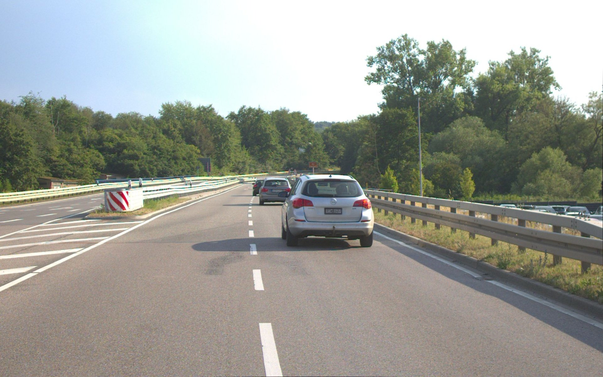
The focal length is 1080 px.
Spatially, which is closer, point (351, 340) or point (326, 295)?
point (351, 340)

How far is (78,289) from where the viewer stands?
46.3 ft

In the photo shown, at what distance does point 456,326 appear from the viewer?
11.0m

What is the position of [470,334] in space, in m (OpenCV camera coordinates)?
(1.64, 1.43, 10.37)

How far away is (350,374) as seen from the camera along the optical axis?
26.9ft

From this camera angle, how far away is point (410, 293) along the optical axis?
1391 centimetres

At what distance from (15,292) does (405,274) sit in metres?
5.99

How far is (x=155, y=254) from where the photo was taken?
66.1ft

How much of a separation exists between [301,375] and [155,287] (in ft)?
21.0

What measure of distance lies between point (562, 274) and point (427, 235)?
393 inches

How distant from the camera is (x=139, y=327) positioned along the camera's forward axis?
420 inches

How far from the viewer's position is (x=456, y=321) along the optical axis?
444 inches

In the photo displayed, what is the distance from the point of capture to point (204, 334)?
10.3 meters

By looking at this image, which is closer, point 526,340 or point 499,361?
point 499,361

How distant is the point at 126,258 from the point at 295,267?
11.3ft

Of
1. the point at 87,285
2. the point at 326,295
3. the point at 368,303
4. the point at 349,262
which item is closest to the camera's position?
the point at 368,303

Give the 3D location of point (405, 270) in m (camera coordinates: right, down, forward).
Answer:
(1.71, 1.38, 17.32)

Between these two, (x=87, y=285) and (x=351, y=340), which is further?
(x=87, y=285)

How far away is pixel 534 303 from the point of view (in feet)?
42.6

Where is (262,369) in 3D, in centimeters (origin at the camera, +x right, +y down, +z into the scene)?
(-29, 142, 836)

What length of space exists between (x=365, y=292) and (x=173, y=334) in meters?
4.09

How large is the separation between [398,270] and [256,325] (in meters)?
6.77

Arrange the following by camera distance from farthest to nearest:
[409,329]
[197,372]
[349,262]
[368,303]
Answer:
1. [349,262]
2. [368,303]
3. [409,329]
4. [197,372]
